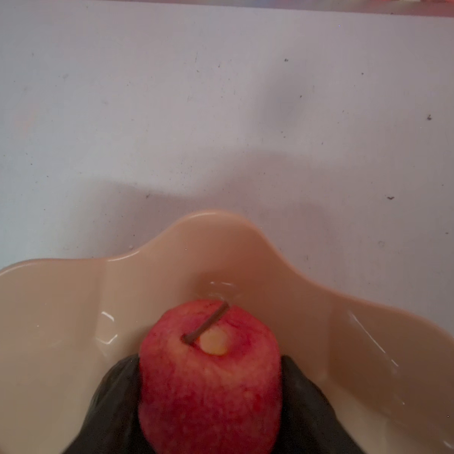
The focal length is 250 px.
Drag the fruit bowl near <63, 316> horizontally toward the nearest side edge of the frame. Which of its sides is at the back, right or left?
right

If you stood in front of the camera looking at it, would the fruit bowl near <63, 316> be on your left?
no

